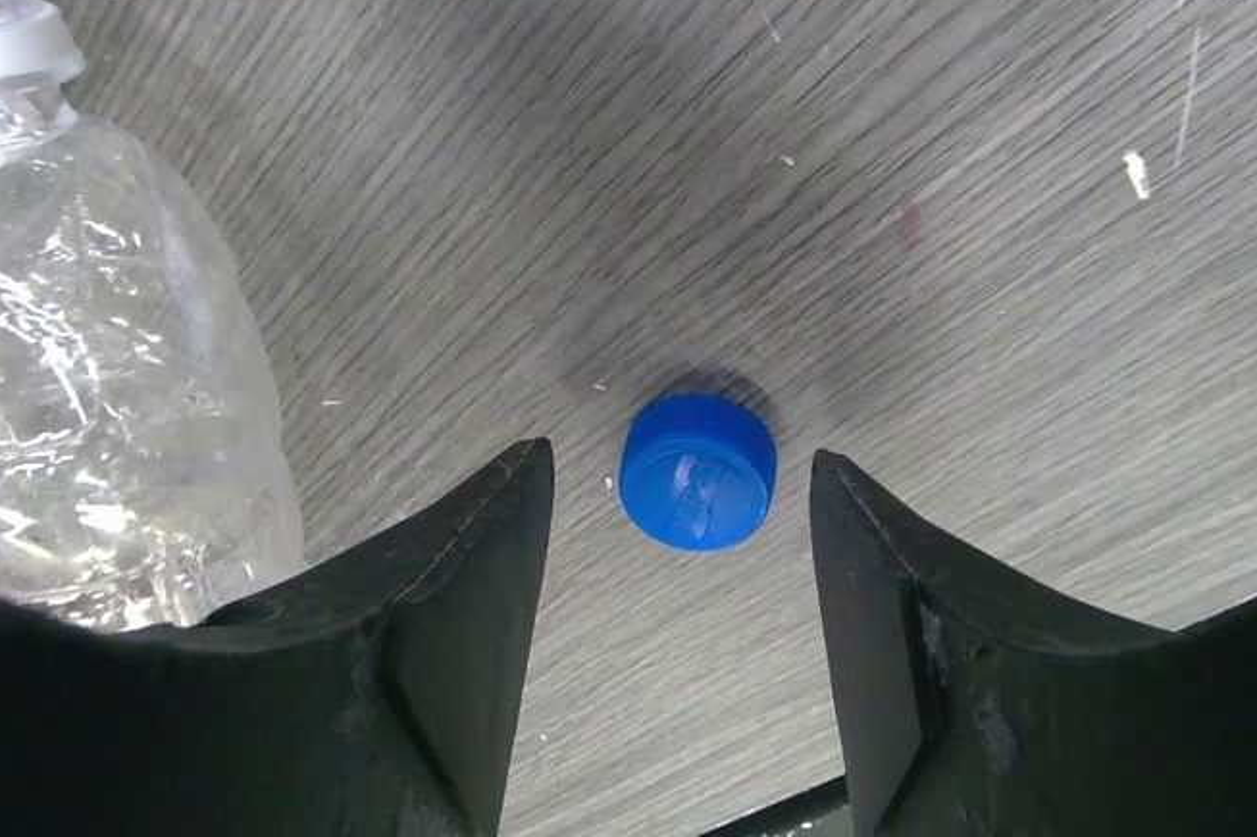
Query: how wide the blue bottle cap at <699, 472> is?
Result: 2.9 centimeters
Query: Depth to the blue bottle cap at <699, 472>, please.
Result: 15.3 centimeters
